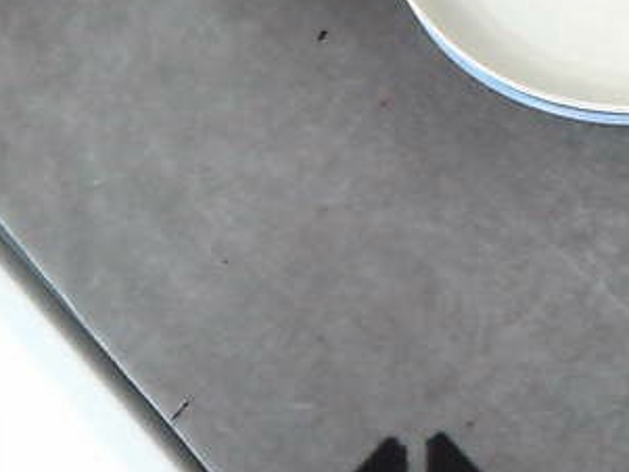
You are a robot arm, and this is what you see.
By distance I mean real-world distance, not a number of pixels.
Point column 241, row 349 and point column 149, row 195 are 0.08 meters apart.
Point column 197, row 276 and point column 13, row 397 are 0.09 meters apart.
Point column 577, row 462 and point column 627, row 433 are 0.02 meters apart.
